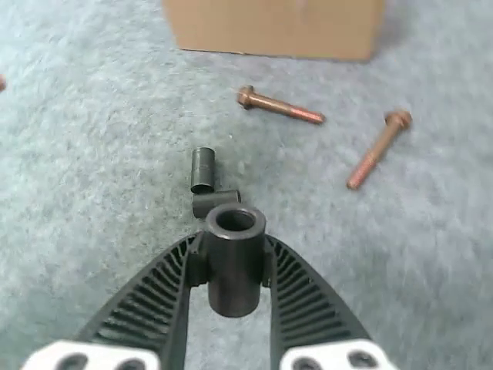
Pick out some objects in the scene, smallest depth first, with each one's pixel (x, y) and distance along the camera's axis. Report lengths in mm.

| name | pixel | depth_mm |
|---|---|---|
| rusty metal bolt | [395, 121] | 268 |
| brown cardboard box | [342, 29] | 290 |
| rusty metal bolt | [246, 96] | 295 |

